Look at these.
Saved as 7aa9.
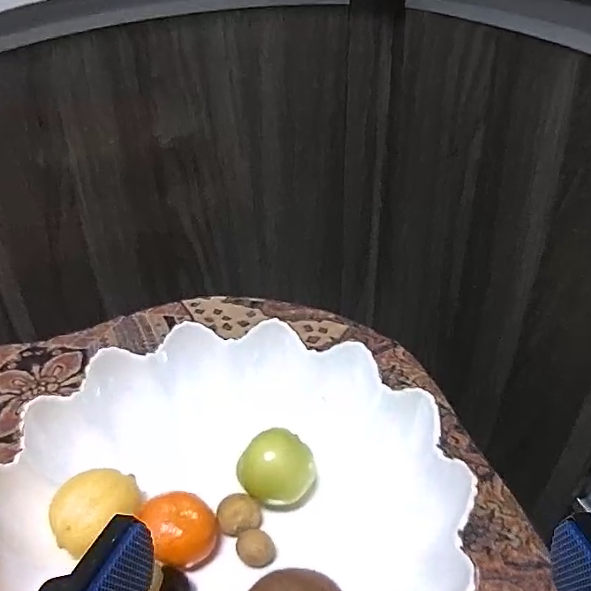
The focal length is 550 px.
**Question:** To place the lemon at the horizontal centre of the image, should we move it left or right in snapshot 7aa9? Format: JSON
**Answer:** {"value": "right"}

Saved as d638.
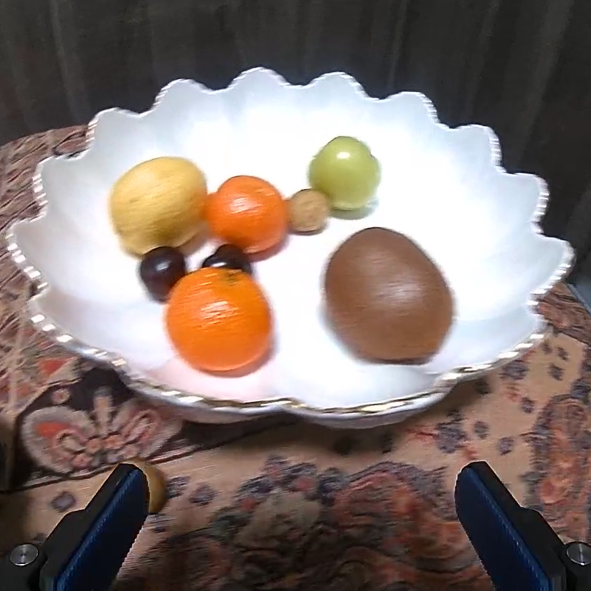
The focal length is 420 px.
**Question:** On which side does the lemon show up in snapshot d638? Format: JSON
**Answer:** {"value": "left"}

